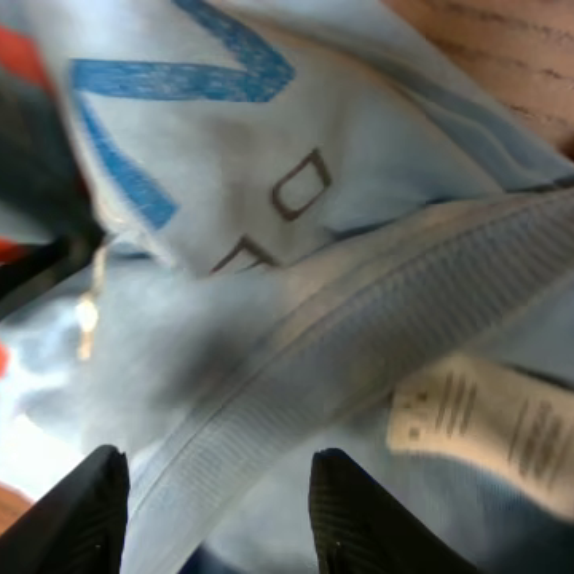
How much should the hand move in the plane at right angles to the fingers to point right at the cloth at [415, 188]? Answer in a sentence. -> To center the cloth at [415, 188] on the tool axis, the gripper moves 4.1 centimetres to the right and 4.5 centimetres up.
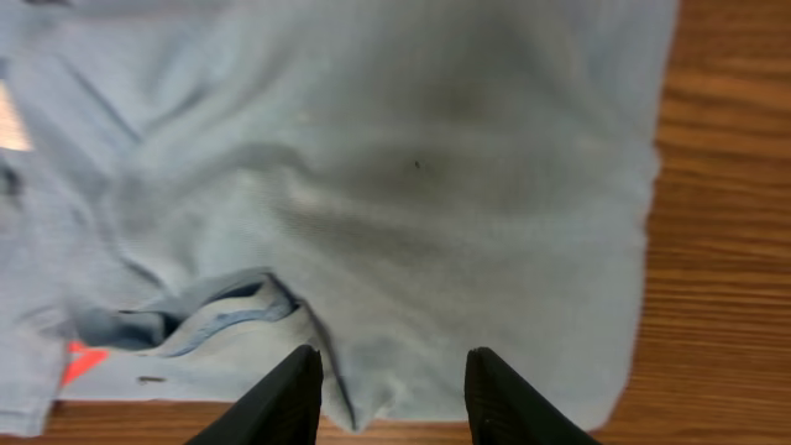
How much should the hand move in the plane at right angles to the fingers to point right at the cloth at [383, 148]? Answer in a sentence. -> To center the cloth at [383, 148] on the tool axis, the gripper moves 0.3 centimetres to the left and 3.3 centimetres up.
